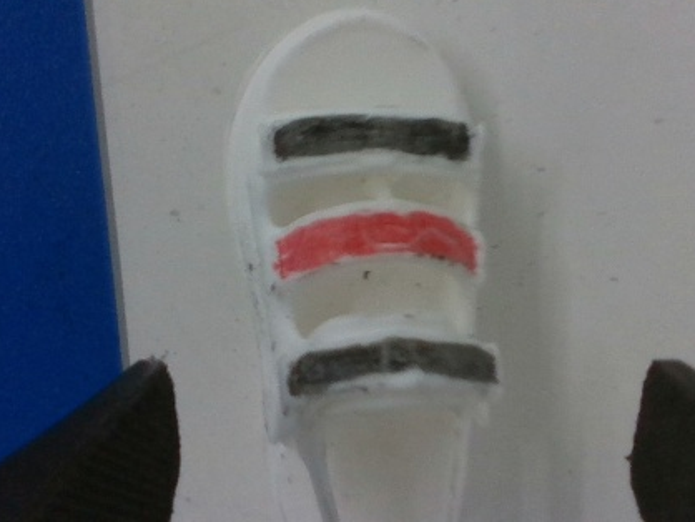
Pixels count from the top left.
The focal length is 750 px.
1. What move in the plane normal to the approach direction makes the tool tip face the shoe at 364,248 head-on? In centimetres, please. Reply in plain English.
The alignment correction needed for the shoe at 364,248 in the gripper frame is 0.6 cm to the left and 1.6 cm up.
2. Along the line the hand is pointing, how far ahead of the fingertips does the shoe at 364,248 lie? In centimetres, please. Reply in plain English.
Along where the gripper points, the separation between its tips and the shoe at 364,248 is 3.7 cm.
